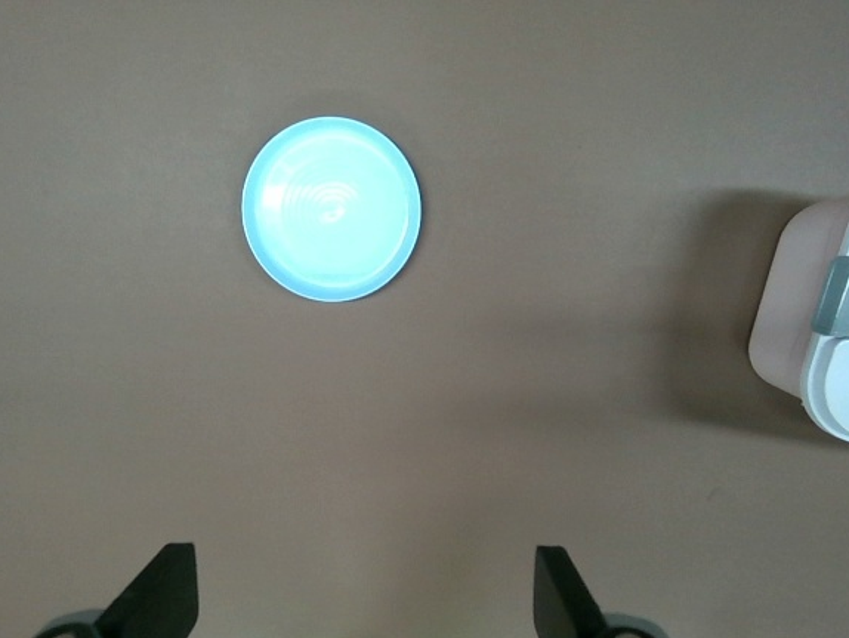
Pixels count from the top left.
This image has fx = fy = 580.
### Planning a pinch grasp on the light blue plate near (x=332, y=210): how wide is it?
approx. 18.5 cm

### Looking at this photo, what's the depth of the white lid near (x=834, y=381)?
approx. 47.6 cm

### Depth reading at the light blue plate near (x=332, y=210)?
approx. 60.0 cm

